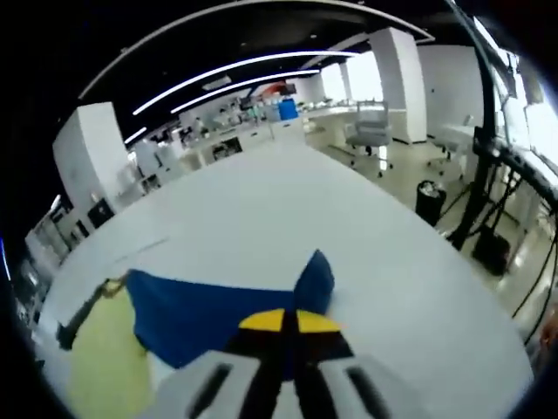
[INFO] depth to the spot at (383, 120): 177 cm.
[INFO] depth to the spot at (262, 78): 449 cm.
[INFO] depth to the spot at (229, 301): 20 cm.
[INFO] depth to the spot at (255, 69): 424 cm.
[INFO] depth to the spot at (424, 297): 14 cm.
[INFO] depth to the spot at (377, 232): 24 cm.
